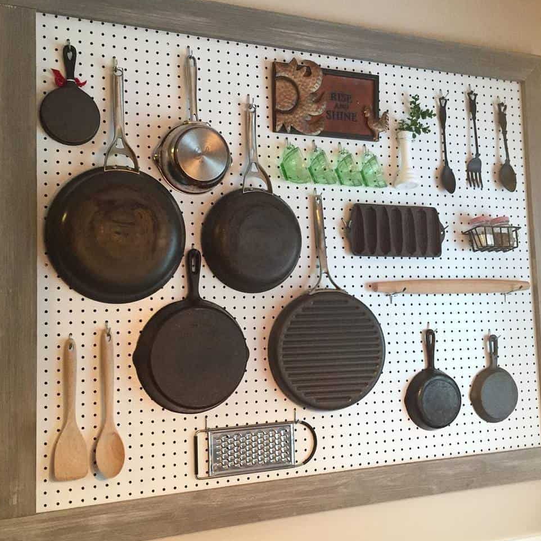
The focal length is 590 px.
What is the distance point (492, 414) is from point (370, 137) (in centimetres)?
84

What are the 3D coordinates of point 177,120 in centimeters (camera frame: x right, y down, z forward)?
(-22, -36, 141)

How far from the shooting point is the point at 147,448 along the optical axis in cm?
132

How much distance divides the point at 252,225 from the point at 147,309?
1.03 feet

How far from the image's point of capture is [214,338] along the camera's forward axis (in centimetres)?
136

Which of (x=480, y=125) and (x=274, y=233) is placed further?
(x=480, y=125)

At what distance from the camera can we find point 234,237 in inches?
55.0

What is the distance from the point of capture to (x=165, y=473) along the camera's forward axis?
4.36ft

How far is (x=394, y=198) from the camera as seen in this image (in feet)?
5.30

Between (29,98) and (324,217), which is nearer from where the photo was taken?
(29,98)

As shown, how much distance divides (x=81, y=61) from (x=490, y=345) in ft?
4.26

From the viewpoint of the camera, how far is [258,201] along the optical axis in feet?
4.72

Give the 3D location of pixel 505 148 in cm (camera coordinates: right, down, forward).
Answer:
(70, -36, 175)

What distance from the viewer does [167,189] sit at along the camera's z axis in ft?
4.53

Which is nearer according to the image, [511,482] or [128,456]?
[128,456]

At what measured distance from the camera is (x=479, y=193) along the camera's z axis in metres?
1.71

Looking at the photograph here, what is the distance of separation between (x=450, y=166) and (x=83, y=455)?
4.00ft

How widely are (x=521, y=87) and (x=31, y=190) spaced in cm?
144

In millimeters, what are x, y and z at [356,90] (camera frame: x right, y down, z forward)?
(232, -483, 1590)

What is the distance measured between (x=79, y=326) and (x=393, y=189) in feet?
2.92

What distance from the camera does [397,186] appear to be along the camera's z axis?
5.30 feet
